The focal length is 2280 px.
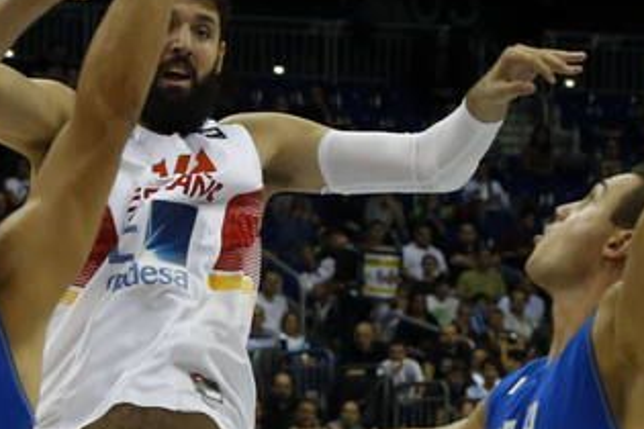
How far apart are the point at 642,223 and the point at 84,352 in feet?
6.84

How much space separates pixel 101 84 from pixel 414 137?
7.60 ft

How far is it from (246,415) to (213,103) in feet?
3.11

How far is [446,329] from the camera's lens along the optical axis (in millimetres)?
21885

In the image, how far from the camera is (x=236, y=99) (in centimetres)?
2812

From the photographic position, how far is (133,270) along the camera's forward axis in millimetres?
6170

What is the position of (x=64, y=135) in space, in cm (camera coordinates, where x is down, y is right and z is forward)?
(-15, -48, 427)

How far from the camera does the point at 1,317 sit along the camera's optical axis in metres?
4.16

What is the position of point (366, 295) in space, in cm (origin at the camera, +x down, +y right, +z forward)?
(81, 45, 2296)

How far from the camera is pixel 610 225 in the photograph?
17.0ft

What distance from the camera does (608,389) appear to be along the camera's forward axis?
474 cm

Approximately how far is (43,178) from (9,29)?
1029 mm

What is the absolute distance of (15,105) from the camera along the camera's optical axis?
19.8ft

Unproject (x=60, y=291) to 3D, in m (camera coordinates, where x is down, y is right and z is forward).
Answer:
(0.14, -0.49, 4.25)

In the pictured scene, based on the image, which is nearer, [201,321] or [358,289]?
[201,321]

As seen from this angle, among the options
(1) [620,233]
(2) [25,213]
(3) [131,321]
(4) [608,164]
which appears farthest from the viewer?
(4) [608,164]

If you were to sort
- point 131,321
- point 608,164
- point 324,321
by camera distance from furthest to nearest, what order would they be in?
point 608,164
point 324,321
point 131,321

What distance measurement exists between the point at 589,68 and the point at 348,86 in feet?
11.3

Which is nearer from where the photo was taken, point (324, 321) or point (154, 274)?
point (154, 274)

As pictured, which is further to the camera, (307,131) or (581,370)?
(307,131)

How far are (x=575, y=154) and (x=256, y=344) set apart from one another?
880cm

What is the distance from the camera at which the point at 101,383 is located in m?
6.04

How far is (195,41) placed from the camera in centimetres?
640
